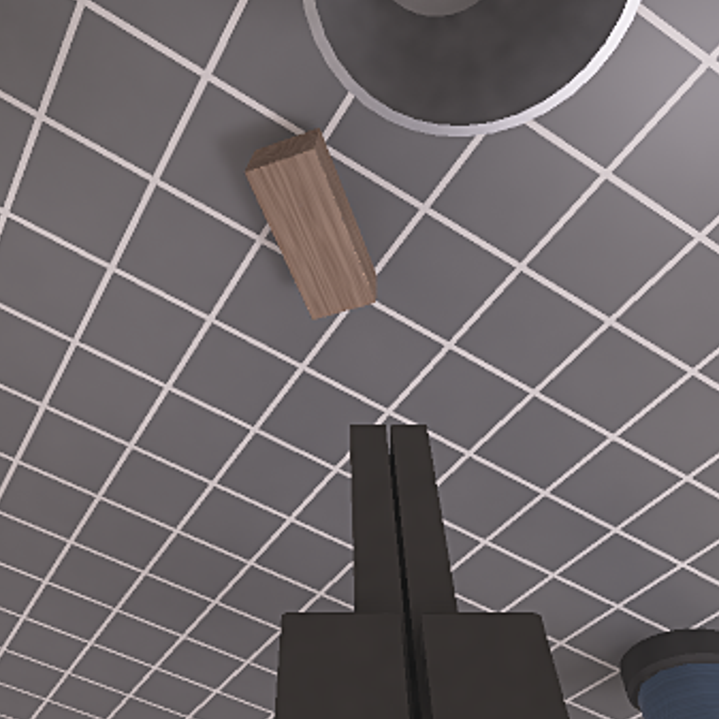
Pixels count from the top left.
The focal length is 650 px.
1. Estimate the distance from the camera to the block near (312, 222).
273 mm
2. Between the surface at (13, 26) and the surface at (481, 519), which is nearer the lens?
the surface at (13, 26)
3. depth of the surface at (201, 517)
435 mm
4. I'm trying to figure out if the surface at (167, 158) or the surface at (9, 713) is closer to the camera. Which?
the surface at (167, 158)
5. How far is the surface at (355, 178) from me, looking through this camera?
288 mm
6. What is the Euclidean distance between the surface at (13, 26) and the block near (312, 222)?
148 mm
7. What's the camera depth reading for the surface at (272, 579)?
472 mm
